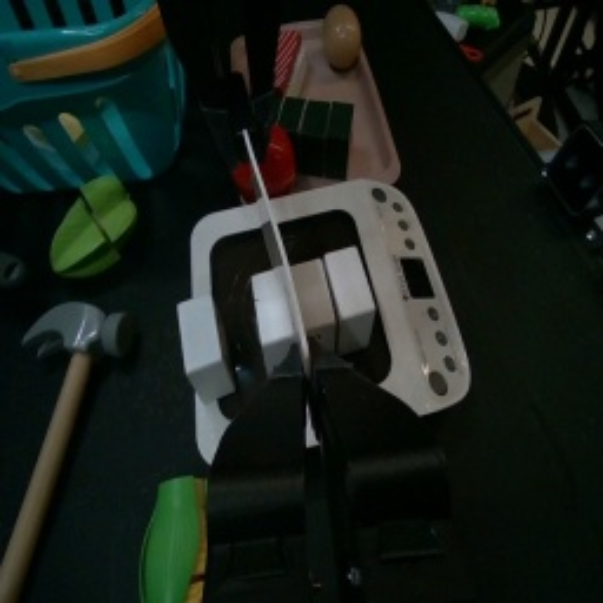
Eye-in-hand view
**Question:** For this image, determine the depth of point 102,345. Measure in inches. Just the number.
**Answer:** 10

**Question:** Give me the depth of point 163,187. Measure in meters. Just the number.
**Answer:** 0.35

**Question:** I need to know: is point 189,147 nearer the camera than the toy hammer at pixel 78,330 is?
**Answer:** No.

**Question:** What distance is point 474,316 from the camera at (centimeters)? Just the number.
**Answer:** 29

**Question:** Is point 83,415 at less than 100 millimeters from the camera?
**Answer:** No.

